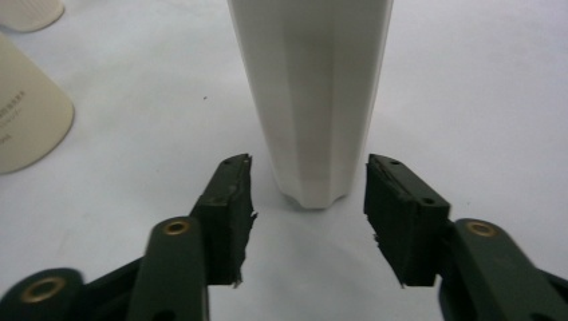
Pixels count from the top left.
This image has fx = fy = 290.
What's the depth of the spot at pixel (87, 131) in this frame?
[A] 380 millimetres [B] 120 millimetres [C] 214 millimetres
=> C
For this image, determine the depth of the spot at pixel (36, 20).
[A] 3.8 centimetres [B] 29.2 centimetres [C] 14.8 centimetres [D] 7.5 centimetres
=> B
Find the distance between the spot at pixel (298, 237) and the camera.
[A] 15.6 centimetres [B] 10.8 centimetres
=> A
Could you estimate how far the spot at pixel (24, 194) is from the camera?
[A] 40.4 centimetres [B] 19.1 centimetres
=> B
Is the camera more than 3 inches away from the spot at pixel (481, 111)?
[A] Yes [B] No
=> A
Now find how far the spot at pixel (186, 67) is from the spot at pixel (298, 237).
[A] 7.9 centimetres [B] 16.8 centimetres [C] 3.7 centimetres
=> B
